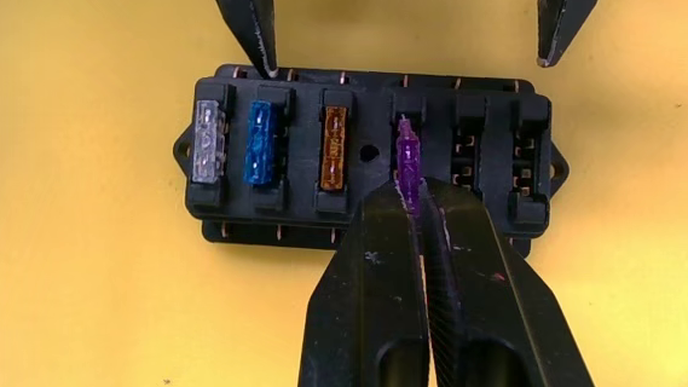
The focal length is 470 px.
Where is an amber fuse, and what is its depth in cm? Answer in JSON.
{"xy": [334, 146], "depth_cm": 12.4}
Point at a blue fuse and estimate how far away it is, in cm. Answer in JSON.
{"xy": [261, 142], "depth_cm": 12.3}
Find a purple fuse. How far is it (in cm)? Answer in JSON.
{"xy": [405, 174], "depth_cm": 10.0}
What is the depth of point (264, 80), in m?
0.13
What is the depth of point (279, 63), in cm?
14.4
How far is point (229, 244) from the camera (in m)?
0.14
